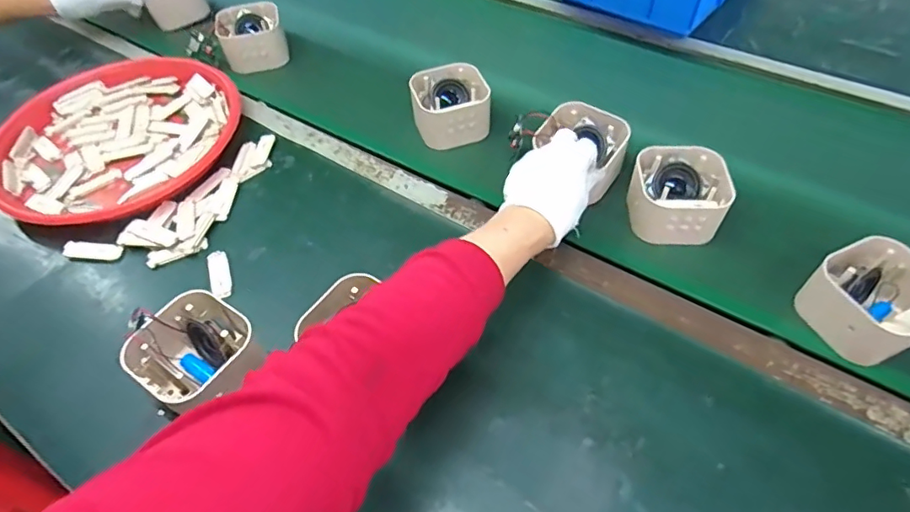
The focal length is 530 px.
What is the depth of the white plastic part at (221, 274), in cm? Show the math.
Opposite edges: (215, 251), (223, 298)
True span ≈ 5.0 cm
Span in pixels = √((223 − 215)² + (298 − 251)²) = 48 px
Distance = focal length × true span / span in pixels = 530 × 5.0 / 48 = 55.2 cm
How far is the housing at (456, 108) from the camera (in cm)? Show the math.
Opposite edges: (450, 63), (450, 149)
True span ≈ 10.7 cm
Span in pixels = 149 − 63 = 86 px
Distance = focal length × true span / span in pixels = 530 × 10.7 / 86 = 65.9 cm
